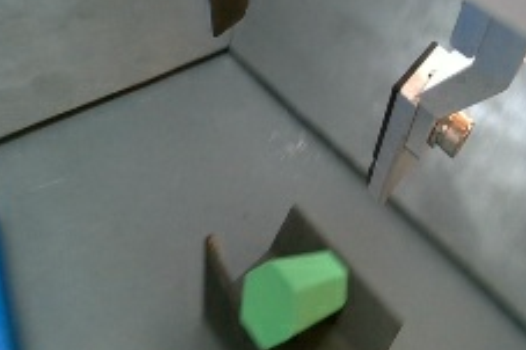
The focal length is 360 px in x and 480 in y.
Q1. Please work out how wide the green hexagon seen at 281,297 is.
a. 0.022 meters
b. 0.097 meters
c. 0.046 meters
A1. c.

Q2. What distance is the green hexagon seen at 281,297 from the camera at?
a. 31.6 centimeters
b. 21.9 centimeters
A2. b.

